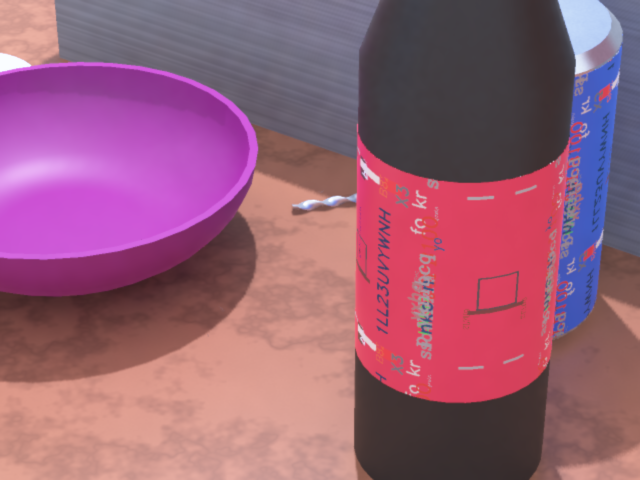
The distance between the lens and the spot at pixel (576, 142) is 56.9 centimetres.
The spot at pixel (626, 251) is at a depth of 66.3 centimetres.
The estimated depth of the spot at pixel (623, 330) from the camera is 62.1 centimetres.
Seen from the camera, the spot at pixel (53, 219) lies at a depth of 67.4 centimetres.
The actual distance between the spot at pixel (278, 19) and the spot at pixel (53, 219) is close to 12.1 centimetres.
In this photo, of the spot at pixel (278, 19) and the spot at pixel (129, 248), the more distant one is the spot at pixel (278, 19).
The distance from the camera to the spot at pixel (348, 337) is 61.8 centimetres.
